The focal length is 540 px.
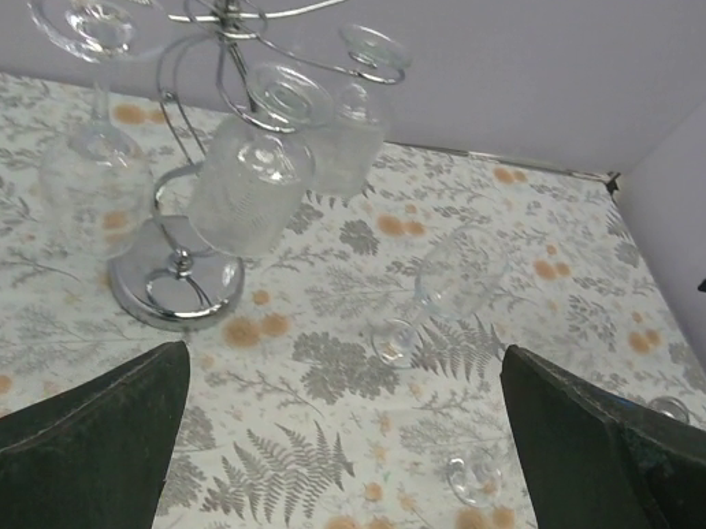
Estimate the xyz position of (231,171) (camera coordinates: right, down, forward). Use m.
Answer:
(-0.074, -0.056, 0.329)

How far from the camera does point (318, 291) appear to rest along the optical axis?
66.6cm

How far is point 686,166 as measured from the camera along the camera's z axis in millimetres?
977

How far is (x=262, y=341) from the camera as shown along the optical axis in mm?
599

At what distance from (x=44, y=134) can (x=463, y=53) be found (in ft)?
1.910

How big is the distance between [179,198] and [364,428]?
0.361 metres

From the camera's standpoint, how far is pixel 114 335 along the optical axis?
543 millimetres

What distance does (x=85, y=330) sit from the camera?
0.537m

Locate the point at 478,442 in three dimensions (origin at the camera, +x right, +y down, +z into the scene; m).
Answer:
(0.147, 0.208, 0.618)

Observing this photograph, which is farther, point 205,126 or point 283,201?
point 205,126

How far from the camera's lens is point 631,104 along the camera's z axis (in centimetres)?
94.9

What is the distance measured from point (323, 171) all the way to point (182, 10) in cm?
41.6

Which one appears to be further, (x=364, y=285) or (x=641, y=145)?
(x=641, y=145)

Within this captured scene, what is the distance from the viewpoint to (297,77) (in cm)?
32.7

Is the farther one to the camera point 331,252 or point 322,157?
point 331,252

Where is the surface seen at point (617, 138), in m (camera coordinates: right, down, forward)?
(0.496, -0.235, 1.014)

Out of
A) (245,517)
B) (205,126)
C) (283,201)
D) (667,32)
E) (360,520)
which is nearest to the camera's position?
(283,201)

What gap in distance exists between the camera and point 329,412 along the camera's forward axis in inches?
22.67

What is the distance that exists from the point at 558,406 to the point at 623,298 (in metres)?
0.862

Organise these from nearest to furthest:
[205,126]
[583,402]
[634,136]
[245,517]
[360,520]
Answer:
[583,402] → [245,517] → [360,520] → [205,126] → [634,136]

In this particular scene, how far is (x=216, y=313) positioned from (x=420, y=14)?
489mm

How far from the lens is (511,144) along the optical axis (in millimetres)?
983
